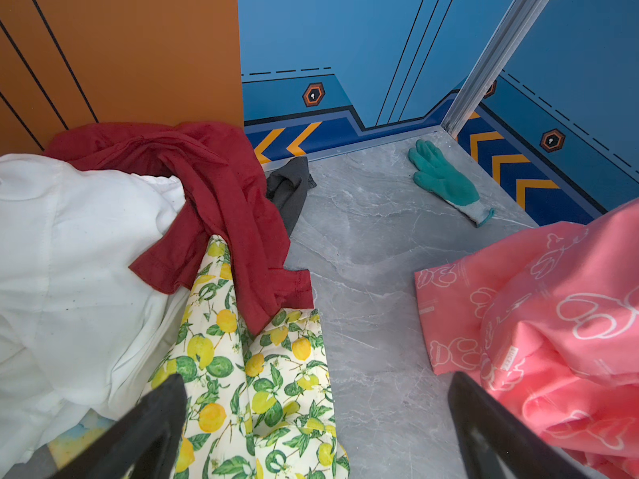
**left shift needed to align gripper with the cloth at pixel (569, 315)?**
nope

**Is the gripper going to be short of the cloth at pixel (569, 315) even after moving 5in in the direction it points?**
nope

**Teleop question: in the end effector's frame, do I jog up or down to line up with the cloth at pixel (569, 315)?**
down

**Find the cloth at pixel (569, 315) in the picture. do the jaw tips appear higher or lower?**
lower

